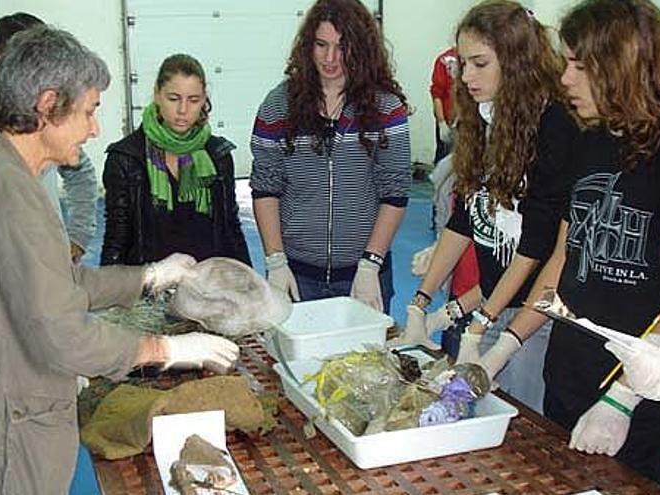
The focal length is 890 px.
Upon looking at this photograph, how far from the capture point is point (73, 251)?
2.34m

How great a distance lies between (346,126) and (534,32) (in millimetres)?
618

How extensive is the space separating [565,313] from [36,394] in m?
0.80

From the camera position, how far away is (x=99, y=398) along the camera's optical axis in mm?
1638

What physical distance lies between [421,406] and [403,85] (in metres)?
6.68

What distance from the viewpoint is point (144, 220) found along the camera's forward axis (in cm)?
244

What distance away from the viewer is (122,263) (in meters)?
2.45

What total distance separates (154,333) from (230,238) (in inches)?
28.3

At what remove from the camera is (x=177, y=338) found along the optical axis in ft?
4.56

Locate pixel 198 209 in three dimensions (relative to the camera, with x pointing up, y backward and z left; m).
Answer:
(0.11, -2.47, 0.36)

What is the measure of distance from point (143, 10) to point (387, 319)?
18.8 feet

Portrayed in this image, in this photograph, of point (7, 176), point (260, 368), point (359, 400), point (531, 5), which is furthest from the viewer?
point (531, 5)

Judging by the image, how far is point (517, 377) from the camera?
1.96 meters

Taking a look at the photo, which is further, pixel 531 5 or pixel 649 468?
pixel 531 5

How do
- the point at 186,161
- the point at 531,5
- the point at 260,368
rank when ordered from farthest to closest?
the point at 531,5, the point at 186,161, the point at 260,368

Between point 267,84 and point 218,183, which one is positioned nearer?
point 218,183

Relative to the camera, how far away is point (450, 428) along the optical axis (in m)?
1.39

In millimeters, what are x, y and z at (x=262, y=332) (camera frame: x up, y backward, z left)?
(-175, -1838, 139)

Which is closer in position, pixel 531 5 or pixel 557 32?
pixel 557 32

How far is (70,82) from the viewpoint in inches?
50.0

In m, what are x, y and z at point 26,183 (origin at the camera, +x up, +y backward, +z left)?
(0.09, -1.21, 0.41)

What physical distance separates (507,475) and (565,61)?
0.76 metres

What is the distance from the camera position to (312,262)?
242 cm
